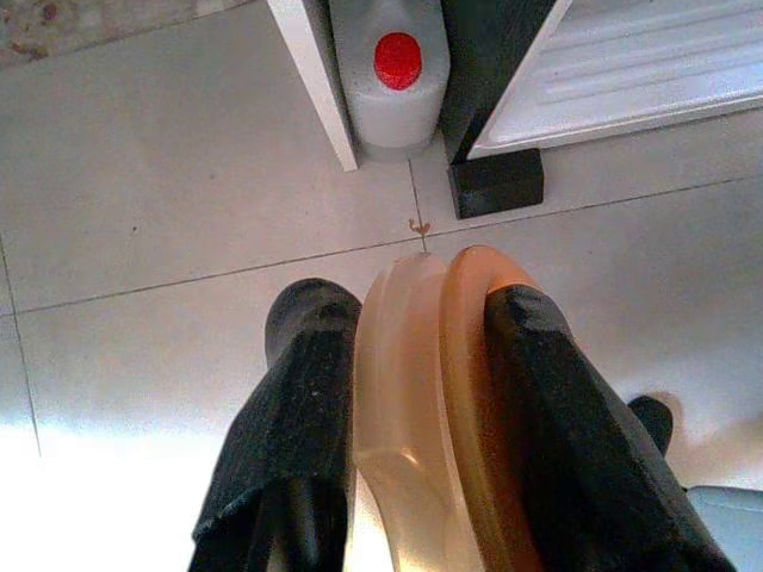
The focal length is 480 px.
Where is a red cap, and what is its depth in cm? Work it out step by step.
Position in the image: (398, 53)
Edge pixels: (398, 32), (398, 89)
Apparent size = 89 - 32 = 57 px
Real size ≈ 4.8 cm
Distance = focal length * real size / apparent size = 480 * 4.8 / 57 = 40.4 cm
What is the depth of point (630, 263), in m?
0.628
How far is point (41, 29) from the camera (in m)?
0.676
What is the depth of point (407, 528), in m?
0.070
